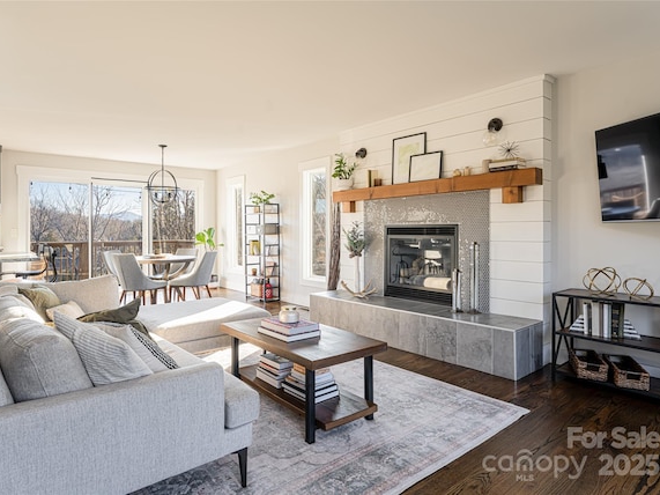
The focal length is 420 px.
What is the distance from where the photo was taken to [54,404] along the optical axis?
1389 mm

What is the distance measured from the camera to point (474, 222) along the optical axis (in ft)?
13.2

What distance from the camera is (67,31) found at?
267 cm

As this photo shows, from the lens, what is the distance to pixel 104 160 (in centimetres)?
723

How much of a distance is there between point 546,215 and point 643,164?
749 mm

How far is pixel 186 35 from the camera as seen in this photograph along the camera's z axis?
9.02ft

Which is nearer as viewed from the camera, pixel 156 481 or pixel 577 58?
pixel 156 481

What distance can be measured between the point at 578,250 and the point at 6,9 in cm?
439

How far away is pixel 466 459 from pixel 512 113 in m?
2.90

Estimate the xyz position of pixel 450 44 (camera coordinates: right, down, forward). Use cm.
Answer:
(83, -141, 294)

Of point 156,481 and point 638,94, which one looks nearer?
point 156,481

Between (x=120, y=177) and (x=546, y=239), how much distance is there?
687 cm

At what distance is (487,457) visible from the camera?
2.20 m

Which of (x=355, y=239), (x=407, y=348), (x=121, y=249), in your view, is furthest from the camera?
(x=121, y=249)

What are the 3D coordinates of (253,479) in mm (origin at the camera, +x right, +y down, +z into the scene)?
(-357, 1081, 1937)

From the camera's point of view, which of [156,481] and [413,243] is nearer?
[156,481]

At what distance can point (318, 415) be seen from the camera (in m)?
2.35

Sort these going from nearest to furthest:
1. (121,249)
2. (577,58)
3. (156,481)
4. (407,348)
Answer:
(156,481)
(577,58)
(407,348)
(121,249)

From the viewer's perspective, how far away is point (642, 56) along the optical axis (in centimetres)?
322

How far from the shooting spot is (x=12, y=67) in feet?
10.6

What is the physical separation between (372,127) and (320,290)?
8.00ft

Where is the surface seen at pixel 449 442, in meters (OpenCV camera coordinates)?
(0.65, 1.07, 2.32)

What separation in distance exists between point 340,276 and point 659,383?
337 centimetres
